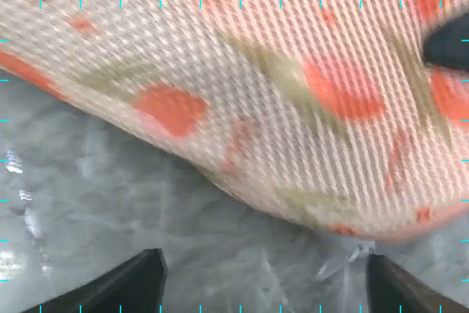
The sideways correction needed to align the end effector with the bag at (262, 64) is 0.1 cm to the left.
